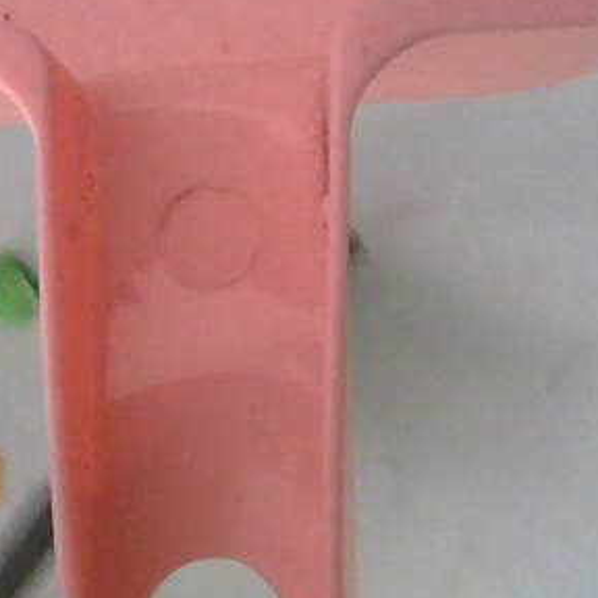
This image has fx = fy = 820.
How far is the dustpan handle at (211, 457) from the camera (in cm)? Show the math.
Real size ≈ 2.4 cm
Endpoints: (55, 460), (344, 456)
Size in pixels = √((344 − 55)² + (460 − 456)²) = 289 px
Depth = focal length × real size ÷ size in pixels = 820 × 2.4 ÷ 289 = 6.8 cm
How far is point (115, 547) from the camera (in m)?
0.08
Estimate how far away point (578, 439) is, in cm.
33.8
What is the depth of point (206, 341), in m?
0.07
